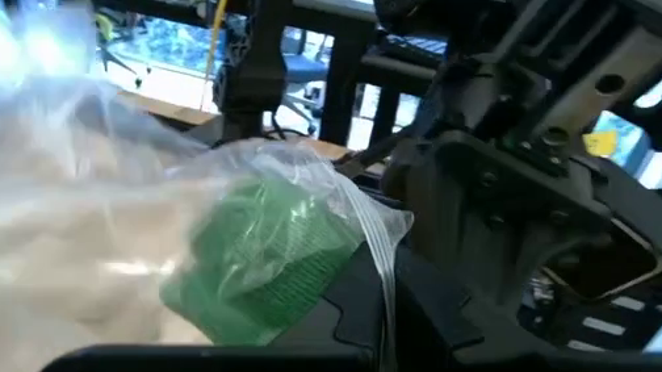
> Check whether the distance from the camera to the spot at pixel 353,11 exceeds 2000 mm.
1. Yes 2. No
2
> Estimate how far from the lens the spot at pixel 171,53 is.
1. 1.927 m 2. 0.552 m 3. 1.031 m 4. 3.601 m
4
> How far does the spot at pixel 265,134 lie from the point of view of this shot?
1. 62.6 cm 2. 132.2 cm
1
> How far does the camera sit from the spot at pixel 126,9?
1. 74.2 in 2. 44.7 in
1
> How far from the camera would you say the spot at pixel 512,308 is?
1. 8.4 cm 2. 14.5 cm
2
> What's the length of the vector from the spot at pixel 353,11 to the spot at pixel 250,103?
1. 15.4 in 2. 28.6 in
1
